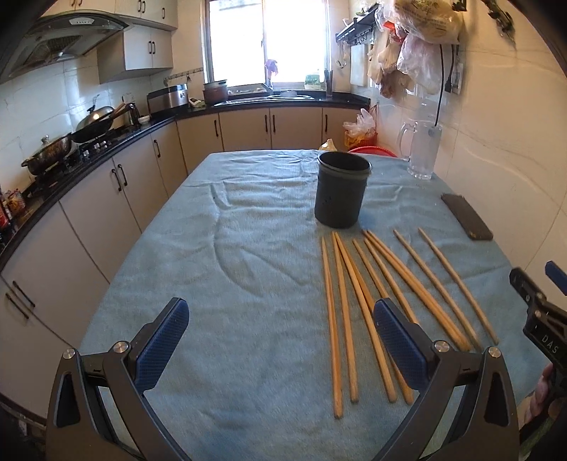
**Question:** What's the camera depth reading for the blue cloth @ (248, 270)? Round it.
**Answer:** Maybe 11 inches.

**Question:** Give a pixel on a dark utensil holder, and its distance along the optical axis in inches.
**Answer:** (341, 194), 12 inches

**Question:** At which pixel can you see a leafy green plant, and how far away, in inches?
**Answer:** I can't tell, because I don't see any leafy green plant.

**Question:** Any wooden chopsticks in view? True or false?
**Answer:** True.

